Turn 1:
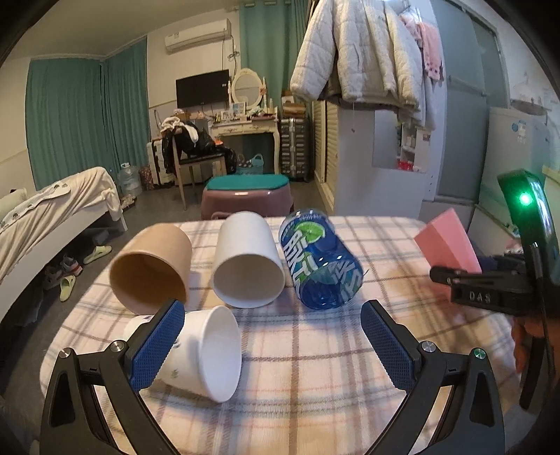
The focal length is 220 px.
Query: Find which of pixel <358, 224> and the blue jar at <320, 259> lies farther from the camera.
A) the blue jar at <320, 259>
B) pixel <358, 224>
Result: B)
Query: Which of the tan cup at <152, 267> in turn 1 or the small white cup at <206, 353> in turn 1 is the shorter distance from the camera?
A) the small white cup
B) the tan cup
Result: A)
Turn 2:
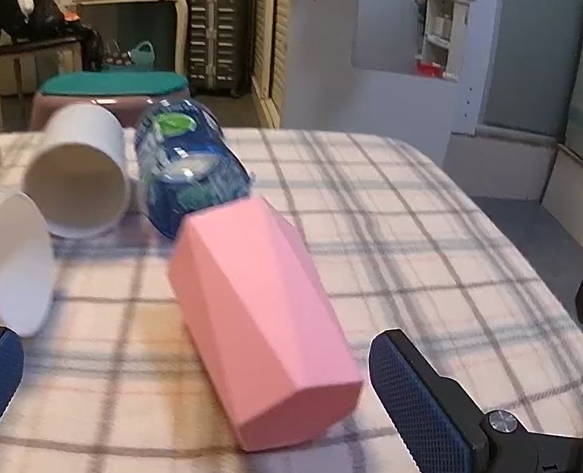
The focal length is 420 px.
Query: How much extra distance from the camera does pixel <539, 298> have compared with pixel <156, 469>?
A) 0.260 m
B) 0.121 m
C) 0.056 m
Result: B)
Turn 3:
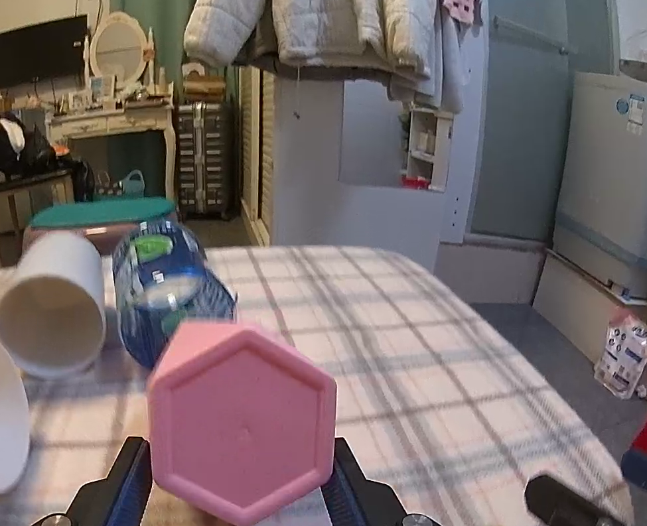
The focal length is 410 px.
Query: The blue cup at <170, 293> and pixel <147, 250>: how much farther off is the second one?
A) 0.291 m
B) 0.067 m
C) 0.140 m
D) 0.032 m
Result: D)
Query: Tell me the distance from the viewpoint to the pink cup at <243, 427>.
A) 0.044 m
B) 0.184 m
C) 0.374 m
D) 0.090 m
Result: D)
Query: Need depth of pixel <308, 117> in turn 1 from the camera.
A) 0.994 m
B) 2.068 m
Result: B)
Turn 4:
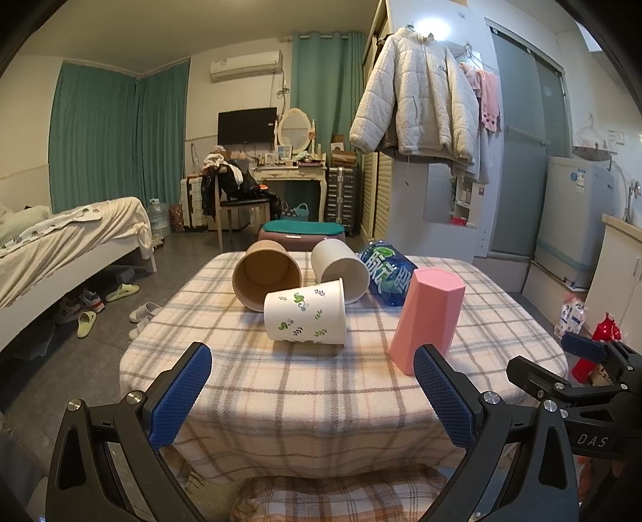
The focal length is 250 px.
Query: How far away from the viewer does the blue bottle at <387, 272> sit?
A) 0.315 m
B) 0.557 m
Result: A)
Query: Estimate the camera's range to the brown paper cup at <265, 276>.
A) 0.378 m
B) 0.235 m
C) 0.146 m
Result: A)
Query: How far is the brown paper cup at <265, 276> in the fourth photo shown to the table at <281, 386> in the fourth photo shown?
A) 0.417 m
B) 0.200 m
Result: B)
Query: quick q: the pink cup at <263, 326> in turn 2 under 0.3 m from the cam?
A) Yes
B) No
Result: A)
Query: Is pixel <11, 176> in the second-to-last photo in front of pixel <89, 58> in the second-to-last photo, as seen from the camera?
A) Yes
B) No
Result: A)
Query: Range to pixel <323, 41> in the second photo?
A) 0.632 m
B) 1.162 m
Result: B)
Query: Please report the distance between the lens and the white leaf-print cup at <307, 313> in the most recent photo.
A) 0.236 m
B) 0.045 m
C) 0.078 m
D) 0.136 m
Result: A)
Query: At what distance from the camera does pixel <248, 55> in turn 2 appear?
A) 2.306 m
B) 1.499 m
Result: A)
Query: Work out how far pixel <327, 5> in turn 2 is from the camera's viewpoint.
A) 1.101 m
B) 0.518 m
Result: A)
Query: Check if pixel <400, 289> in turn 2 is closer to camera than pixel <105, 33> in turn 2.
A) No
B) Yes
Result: B)
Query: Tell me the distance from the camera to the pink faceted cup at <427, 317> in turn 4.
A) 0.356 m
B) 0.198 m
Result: B)
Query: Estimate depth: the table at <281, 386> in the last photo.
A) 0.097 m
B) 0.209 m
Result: B)
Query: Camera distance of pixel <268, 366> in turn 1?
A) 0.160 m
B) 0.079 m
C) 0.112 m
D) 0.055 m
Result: A)
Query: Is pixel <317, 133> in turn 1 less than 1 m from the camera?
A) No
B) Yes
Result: A)
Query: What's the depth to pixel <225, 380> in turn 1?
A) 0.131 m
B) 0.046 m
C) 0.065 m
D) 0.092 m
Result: A)
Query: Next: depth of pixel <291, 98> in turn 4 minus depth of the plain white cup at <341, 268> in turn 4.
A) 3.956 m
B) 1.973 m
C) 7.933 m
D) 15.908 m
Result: B)
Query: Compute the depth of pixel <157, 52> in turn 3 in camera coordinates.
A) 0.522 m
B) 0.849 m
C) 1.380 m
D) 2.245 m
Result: D)
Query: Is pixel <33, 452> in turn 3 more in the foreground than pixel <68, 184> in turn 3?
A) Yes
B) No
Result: A)
